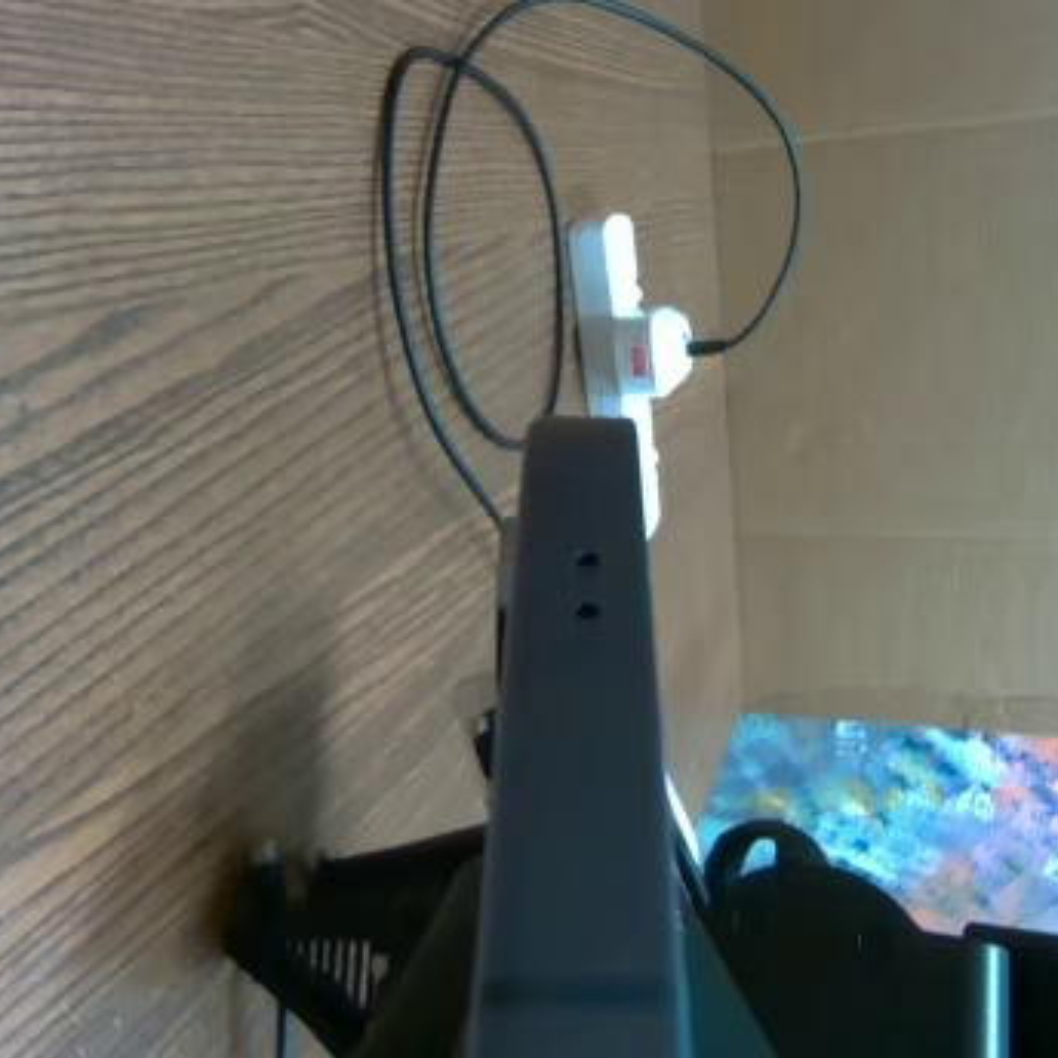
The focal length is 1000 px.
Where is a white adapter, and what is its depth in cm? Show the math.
Position in the image: (632, 339)
Edges: (586, 379), (690, 366)
Size in the image = √((690 - 586)² + (379 - 366)²) = 105 px
Actual size ≈ 6.4 cm
Distance = focal length × actual size / size in the image = 1000 × 6.4 / 105 = 61.0 cm
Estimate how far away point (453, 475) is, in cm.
46.2
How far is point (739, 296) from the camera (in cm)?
96.8
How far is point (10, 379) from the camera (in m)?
0.243
